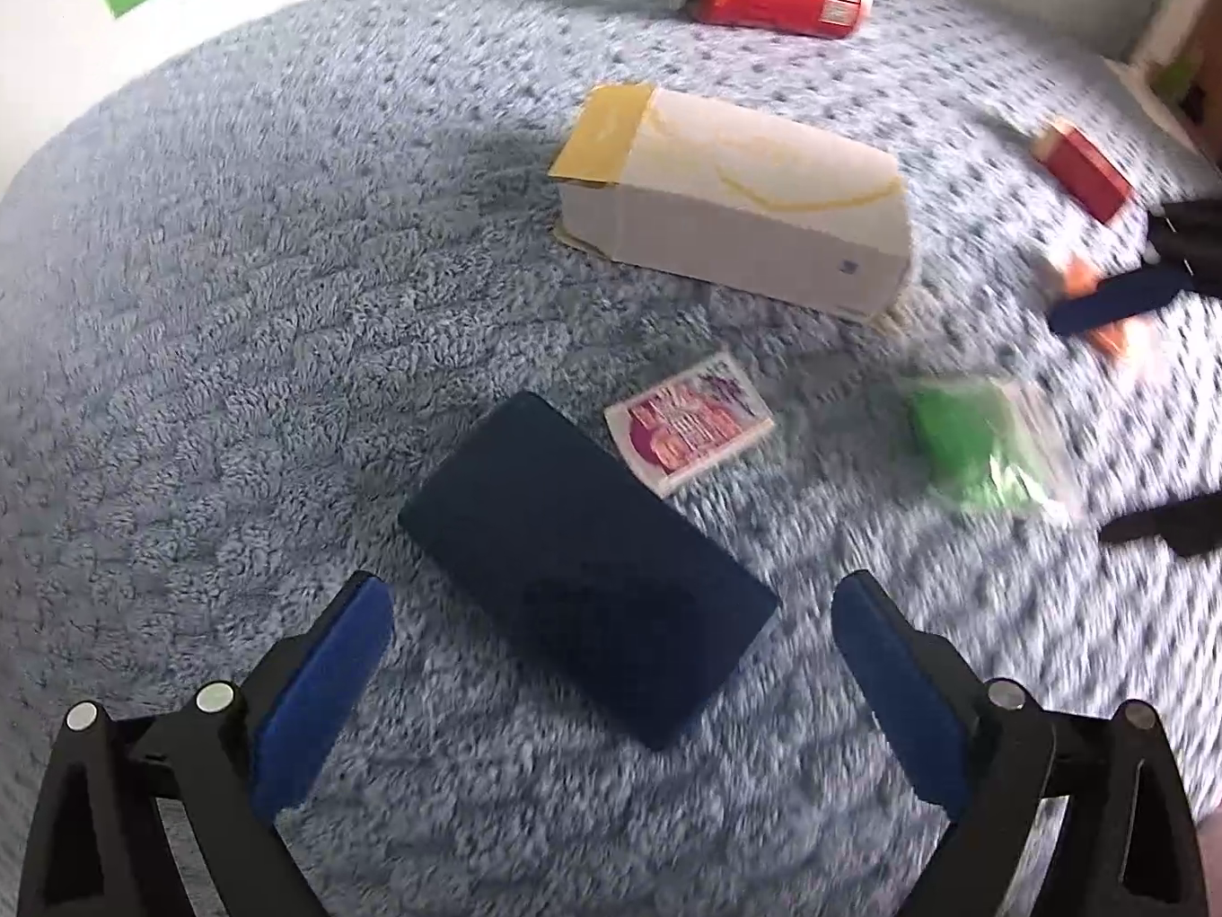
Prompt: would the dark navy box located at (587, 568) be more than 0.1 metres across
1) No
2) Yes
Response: 1

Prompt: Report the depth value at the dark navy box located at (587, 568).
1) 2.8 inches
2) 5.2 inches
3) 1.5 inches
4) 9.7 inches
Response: 2

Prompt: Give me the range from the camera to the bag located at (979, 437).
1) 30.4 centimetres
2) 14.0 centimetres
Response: 2

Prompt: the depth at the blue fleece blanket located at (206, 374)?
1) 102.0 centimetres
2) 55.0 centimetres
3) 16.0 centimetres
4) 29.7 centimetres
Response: 3

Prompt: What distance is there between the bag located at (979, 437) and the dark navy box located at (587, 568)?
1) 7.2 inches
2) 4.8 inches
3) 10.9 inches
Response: 2

